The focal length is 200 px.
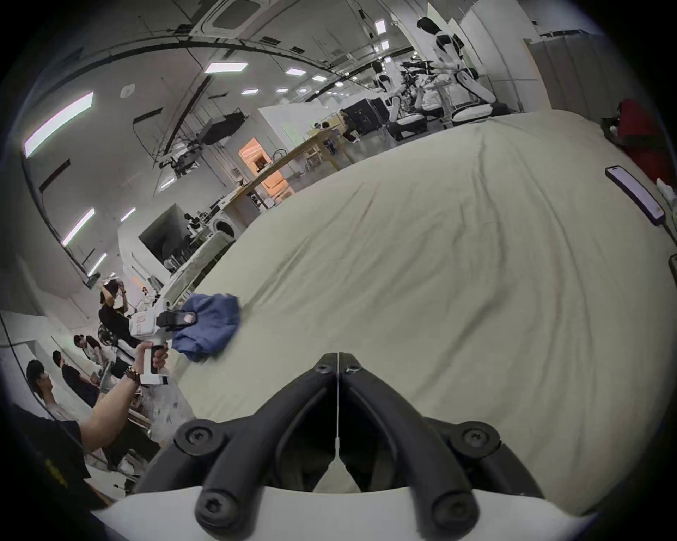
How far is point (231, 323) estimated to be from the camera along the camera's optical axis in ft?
1.218

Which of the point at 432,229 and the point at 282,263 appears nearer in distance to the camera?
the point at 432,229

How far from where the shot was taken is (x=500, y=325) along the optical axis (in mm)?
132

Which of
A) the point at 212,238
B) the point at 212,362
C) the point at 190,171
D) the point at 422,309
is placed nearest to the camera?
the point at 422,309

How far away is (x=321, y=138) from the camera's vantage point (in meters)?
1.603

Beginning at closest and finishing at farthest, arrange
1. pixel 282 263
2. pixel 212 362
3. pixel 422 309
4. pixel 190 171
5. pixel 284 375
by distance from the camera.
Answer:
pixel 422 309
pixel 284 375
pixel 212 362
pixel 282 263
pixel 190 171

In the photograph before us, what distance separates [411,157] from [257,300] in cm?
62.3

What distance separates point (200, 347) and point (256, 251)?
1.433ft

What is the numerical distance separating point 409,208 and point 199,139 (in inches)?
301.03

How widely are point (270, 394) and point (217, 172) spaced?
8.717 meters

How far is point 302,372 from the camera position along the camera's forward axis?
0.691ft

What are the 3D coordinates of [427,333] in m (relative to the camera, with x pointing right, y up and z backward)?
(0.083, -0.059, -0.170)

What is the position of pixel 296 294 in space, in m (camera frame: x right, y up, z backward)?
(-0.073, -0.041, -0.338)

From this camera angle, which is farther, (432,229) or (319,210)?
(319,210)

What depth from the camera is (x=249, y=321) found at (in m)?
0.360

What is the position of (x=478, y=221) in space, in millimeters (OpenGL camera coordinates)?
(193, 68, -228)

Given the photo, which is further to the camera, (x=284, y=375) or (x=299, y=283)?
(x=299, y=283)

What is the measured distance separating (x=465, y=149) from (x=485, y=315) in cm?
51.7

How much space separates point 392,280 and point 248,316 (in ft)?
0.971

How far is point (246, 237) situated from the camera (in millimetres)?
1073

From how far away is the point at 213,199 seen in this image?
6397mm

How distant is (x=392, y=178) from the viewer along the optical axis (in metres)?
0.502

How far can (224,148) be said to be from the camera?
6.222 meters
